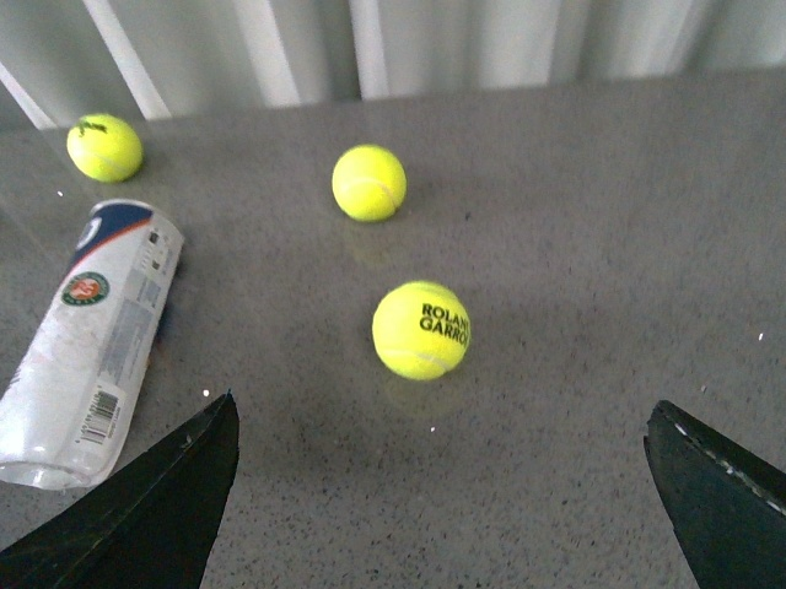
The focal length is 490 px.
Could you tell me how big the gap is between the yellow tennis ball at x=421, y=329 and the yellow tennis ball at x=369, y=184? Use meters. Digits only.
0.12
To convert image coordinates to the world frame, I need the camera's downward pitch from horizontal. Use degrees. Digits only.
50
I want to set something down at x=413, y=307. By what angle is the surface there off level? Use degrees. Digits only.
8
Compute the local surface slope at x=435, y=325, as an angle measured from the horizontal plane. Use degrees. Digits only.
28
